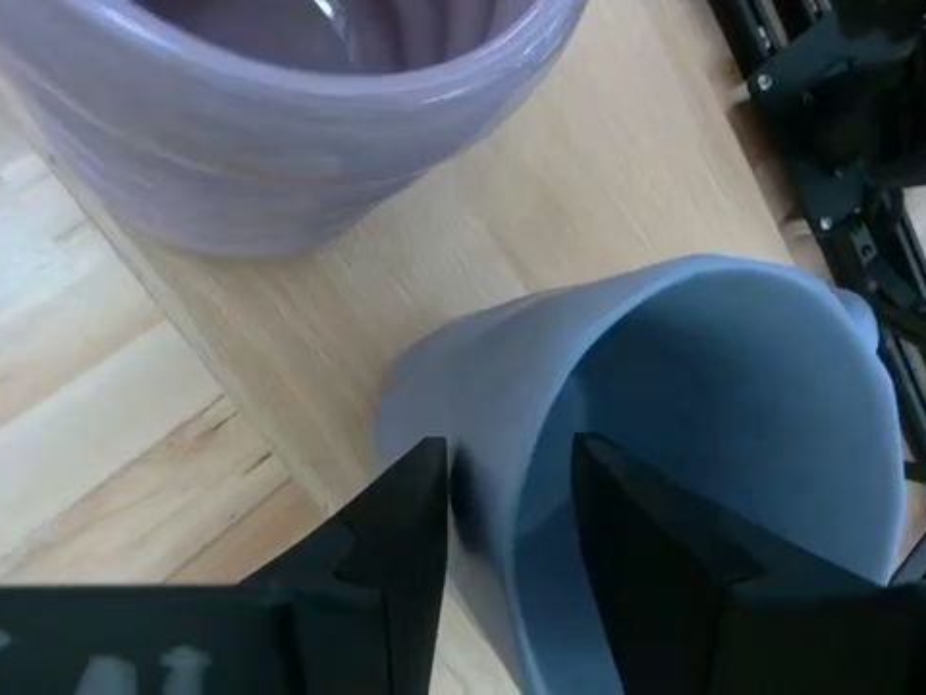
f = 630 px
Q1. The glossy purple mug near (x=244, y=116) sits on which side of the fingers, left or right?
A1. Confirmed: left.

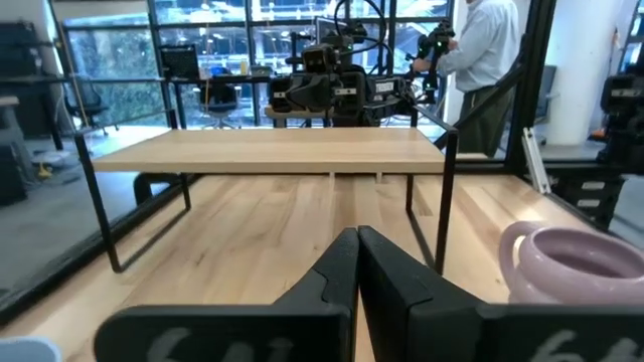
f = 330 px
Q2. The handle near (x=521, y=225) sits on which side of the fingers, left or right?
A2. Confirmed: right.

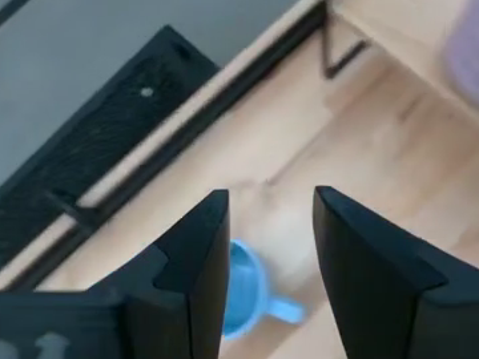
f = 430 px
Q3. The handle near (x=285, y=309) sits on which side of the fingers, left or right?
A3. Confirmed: right.

